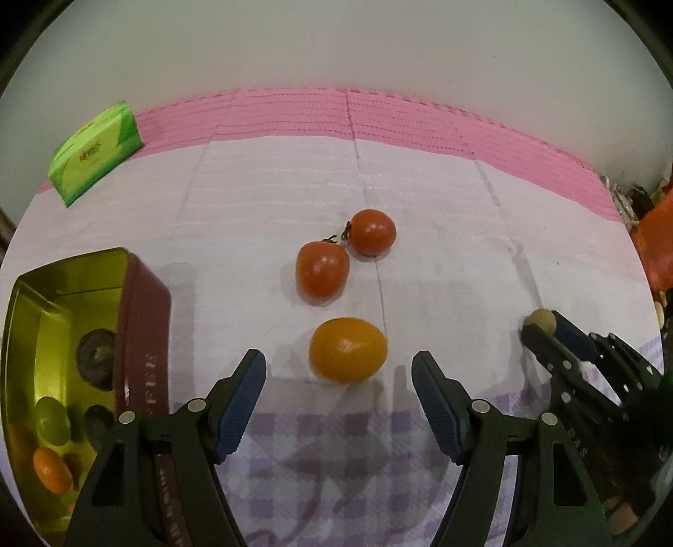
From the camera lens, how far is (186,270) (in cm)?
15.7

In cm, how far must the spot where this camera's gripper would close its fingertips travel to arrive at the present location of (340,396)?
2.6

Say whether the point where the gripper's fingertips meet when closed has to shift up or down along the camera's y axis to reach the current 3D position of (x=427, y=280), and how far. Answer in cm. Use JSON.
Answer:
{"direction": "up", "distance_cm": 3.8}

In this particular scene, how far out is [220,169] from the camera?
0.667 feet

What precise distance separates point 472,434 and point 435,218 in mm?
172

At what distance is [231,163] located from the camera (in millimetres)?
207

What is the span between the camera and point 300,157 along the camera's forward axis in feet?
0.708

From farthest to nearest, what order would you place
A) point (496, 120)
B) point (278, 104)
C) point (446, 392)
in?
1. point (496, 120)
2. point (278, 104)
3. point (446, 392)

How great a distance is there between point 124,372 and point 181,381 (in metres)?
0.045

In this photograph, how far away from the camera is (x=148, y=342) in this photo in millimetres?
110

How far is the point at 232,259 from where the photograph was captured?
0.163 metres

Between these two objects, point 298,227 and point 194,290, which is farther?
point 298,227

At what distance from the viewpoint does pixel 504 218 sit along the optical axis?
0.211 meters

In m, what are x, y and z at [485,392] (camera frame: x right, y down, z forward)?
(0.097, 0.071, 0.139)

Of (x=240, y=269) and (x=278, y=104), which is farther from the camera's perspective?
(x=278, y=104)

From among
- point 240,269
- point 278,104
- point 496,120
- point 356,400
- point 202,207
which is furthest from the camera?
point 496,120

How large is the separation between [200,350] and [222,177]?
5.86 inches

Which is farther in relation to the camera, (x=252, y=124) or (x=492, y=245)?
(x=252, y=124)

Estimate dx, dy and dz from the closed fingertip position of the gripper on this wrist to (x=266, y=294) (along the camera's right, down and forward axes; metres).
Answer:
(-0.043, -0.029, 0.025)

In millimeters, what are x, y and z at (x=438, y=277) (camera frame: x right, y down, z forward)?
(70, -5, 173)

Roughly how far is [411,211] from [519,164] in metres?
0.237

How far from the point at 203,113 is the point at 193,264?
246 millimetres

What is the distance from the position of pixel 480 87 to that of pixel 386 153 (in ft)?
0.827

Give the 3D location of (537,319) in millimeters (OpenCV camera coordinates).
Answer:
(148, 26, 148)

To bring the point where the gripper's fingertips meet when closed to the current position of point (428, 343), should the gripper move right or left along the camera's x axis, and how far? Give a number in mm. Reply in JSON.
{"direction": "right", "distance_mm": 56}

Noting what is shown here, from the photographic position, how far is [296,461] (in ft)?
0.371

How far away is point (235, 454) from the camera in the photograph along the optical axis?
0.110 metres
